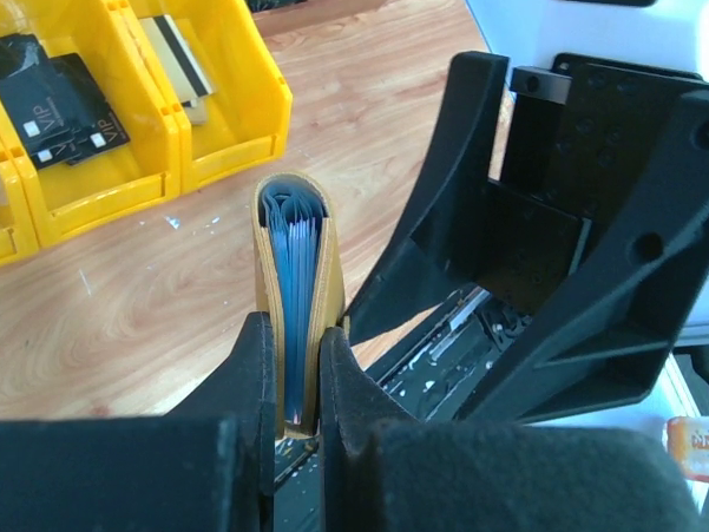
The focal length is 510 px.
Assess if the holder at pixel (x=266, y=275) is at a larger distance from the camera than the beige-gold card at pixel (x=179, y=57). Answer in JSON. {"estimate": false}
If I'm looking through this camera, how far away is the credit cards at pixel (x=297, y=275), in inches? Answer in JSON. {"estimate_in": 5}
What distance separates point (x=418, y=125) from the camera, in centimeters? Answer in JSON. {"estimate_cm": 69}
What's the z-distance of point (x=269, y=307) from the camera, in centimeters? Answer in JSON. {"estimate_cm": 13}
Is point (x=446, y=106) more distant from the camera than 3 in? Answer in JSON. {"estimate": true}
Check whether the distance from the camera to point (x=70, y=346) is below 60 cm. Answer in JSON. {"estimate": true}
